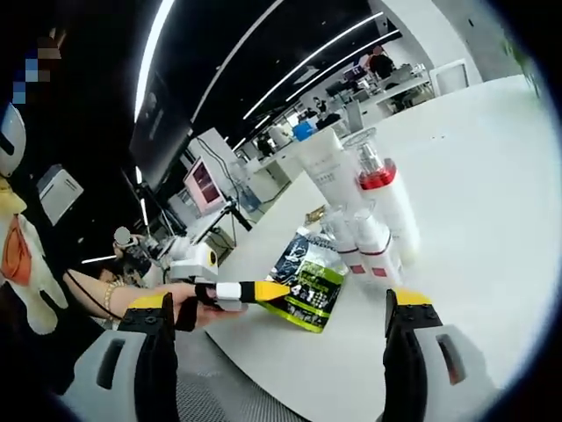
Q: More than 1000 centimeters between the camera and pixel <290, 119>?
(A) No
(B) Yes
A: A
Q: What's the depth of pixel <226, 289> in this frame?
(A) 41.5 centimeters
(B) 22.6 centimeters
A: B
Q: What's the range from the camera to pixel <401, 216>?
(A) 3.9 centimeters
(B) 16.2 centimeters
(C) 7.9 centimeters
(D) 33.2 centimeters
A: B
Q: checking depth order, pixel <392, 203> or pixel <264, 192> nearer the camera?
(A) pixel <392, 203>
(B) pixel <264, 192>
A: A
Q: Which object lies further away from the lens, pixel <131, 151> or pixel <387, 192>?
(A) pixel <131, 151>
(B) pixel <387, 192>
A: A
